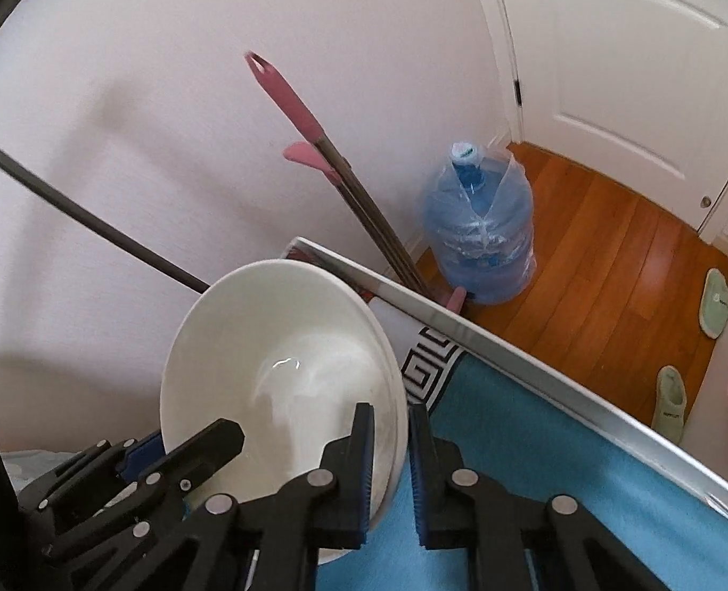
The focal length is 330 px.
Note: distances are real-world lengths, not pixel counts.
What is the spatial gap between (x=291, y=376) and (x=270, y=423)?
0.03 metres

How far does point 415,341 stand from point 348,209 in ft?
1.96

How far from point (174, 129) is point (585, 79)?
99.7 centimetres

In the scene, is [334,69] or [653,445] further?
[334,69]

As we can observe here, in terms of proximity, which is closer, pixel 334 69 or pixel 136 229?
pixel 136 229

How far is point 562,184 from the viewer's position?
2.945 feet

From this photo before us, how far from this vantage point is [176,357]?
0.435 feet

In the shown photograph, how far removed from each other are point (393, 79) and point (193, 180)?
462 mm

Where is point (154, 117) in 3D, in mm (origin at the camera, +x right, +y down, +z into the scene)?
(-309, -267, 353)

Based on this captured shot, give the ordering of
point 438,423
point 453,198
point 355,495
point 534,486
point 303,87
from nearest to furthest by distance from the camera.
point 355,495
point 534,486
point 438,423
point 303,87
point 453,198

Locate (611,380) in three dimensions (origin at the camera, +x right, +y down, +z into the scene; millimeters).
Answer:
(627, 203, 632)

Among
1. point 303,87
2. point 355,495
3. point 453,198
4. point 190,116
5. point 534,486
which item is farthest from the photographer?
point 453,198

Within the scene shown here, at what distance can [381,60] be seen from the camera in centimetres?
55.2

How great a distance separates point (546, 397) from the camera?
0.410ft

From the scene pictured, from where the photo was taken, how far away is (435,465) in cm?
7.6

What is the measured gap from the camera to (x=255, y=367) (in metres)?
0.15

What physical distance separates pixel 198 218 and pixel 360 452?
52.2 cm

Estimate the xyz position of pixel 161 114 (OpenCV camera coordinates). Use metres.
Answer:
(-0.300, -0.273, 0.358)

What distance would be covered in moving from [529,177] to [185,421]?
1149 millimetres

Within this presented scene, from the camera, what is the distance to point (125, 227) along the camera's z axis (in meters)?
0.40

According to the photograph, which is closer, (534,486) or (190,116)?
(534,486)

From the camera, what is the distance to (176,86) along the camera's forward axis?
1.147ft

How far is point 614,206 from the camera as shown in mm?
791
